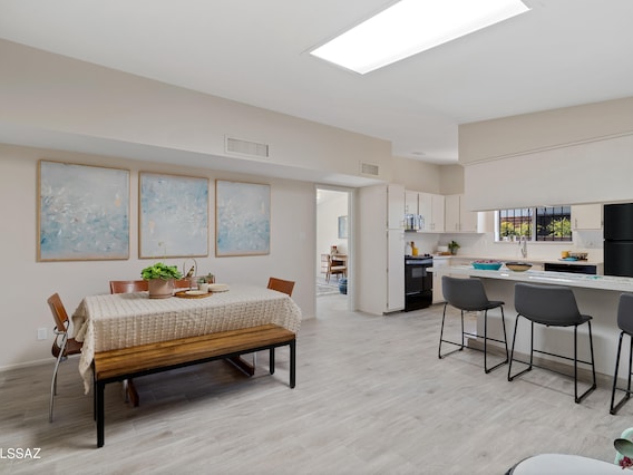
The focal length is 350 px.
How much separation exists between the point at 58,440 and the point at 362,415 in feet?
6.67

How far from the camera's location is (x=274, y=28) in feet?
8.38

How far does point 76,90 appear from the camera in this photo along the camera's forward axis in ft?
9.82

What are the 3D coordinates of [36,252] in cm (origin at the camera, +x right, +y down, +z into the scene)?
(-280, 15, 340)

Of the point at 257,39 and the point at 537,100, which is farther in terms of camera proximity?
the point at 537,100

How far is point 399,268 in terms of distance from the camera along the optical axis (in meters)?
6.03

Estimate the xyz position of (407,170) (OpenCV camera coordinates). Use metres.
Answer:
(1.81, -1.35, 7.18)

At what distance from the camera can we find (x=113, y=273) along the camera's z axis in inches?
151

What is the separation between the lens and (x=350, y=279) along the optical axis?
6.28 m

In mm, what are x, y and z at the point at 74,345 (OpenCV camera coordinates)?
(-1864, 826, 2626)

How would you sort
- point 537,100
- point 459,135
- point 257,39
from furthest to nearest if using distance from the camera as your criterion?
point 459,135 → point 537,100 → point 257,39

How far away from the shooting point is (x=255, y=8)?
7.61ft

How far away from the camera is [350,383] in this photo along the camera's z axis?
3.18 m

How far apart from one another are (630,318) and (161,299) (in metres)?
3.59

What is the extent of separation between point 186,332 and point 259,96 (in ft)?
8.35

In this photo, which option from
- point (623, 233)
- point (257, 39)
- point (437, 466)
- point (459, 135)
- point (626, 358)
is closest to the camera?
point (623, 233)

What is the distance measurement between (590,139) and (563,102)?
19.3 inches

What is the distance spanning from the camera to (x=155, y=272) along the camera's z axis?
2.93 meters

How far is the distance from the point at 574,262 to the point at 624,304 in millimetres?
3441

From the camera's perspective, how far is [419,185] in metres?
7.41

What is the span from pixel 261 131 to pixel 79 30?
1.98m

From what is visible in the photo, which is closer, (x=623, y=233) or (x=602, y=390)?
(x=623, y=233)
